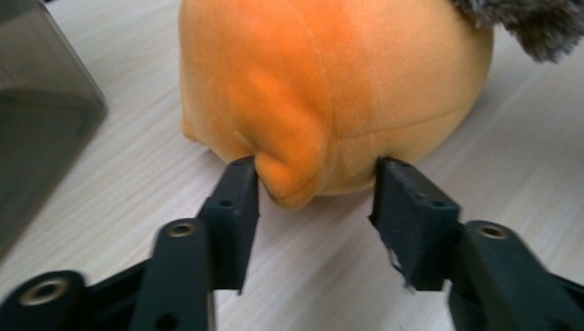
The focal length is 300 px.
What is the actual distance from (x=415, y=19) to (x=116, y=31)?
27.6 centimetres

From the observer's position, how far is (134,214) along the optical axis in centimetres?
16.6

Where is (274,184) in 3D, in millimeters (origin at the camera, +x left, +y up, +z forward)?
(5, -6, 91)

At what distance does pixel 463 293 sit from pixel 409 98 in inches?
2.63

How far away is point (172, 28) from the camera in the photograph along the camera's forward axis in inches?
10.45

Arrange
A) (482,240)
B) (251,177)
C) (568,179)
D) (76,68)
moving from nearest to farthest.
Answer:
(482,240) → (251,177) → (568,179) → (76,68)

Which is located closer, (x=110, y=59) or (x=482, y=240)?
(x=482, y=240)

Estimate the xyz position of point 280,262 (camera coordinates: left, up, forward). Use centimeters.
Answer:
(0.6, -4.6, 14.3)

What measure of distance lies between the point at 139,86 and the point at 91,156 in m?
0.066

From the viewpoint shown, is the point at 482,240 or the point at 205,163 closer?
the point at 482,240

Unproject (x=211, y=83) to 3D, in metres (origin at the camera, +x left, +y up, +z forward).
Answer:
(0.030, 0.030, 0.111)

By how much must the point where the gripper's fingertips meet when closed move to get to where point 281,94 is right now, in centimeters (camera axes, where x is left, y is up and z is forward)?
(1.3, 3.1, -1.4)

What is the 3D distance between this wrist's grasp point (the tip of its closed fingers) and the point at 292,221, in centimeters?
4.7

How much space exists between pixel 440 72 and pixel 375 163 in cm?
4.5

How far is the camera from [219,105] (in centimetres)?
9.6

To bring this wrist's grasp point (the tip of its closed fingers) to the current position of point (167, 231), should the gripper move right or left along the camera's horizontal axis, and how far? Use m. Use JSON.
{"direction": "left", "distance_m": 0.038}

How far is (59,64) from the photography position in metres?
0.177

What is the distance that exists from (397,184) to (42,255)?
18.4 centimetres

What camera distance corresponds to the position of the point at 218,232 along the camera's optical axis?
0.241 ft

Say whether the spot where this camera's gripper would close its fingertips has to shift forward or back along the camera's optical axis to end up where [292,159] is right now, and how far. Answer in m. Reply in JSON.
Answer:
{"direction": "back", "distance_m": 0.025}

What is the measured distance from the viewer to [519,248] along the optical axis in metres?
0.062

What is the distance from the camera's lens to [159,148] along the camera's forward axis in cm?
19.0

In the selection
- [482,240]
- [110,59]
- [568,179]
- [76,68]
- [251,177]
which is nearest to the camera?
[482,240]

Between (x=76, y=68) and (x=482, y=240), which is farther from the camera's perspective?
(x=76, y=68)

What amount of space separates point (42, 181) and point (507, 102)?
0.287 meters

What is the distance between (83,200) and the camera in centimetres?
17.4

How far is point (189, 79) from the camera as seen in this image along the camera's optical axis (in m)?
0.105
